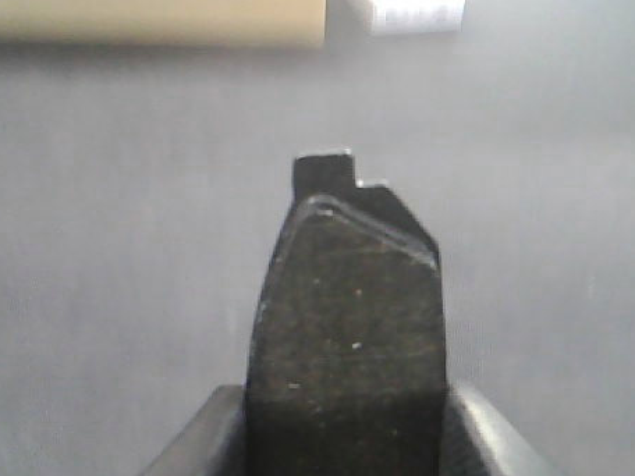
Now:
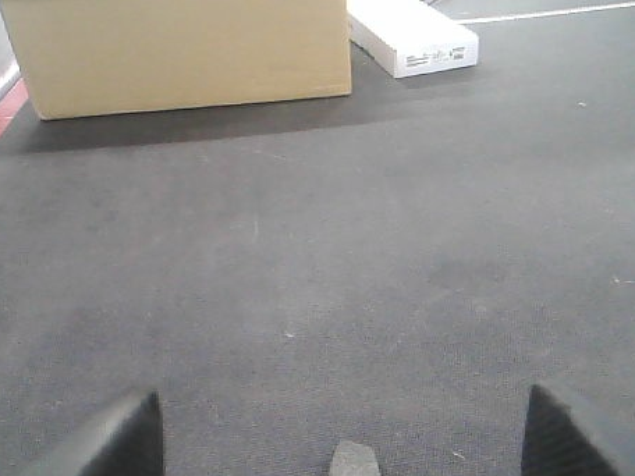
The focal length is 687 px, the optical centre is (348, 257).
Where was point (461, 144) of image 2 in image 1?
[436, 116]
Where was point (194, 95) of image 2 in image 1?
[149, 28]
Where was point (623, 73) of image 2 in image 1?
[611, 54]
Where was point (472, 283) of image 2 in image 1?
hidden
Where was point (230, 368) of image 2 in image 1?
[158, 356]
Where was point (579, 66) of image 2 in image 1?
[567, 42]
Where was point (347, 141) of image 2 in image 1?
[314, 99]
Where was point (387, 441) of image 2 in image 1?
hidden
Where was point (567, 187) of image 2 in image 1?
[544, 177]
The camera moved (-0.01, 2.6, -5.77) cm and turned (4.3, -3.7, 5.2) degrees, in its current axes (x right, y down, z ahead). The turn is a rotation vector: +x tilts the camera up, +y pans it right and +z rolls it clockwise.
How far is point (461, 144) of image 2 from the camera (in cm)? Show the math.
Match in image 1: (436, 116)
Lens distortion: small
With the camera's turn undone = (436, 116) rotated by (-4.3, 3.7, -5.2) degrees = (469, 159)
Shift in y = 159 − 144 = 15 px
Pixels from centre = 159 − 257 = -98 px
Depth = (focal length × move down − pixels from centre × move ahead) ÷ shift = (687 × 2.6 − (-98) × (-5.77)) ÷ 15 = (1786.2 − 565.46) ÷ 15 = 1220.74 ÷ 15 = 81.4 cm
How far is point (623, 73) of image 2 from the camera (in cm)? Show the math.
Match in image 1: (611, 54)
Lens distortion: small
With the camera's turn undone = (611, 54) rotated by (-4.3, 3.7, -5.2) degrees = (640, 79)
Shift in x = 640 − 623 = 17 px
Pixels from centre = 640 − 348 = 292 px
Depth = (focal length × move right − pixels from centre × move ahead) ÷ shift = (687 × (-0.01) − 292 × (-5.77)) ÷ 17 = (-6.87 − (-1684.84)) ÷ 17 = 1677.97 ÷ 17 = 98.7 cm
